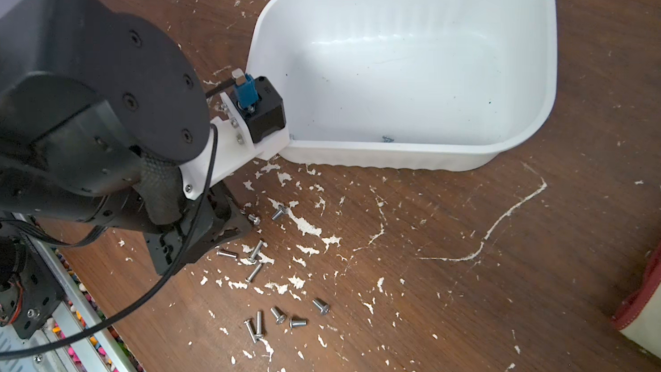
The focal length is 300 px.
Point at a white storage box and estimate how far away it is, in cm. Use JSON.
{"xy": [406, 61], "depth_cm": 31.1}
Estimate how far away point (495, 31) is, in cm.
28.3
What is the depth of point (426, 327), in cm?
25.9
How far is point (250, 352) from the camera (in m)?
0.294
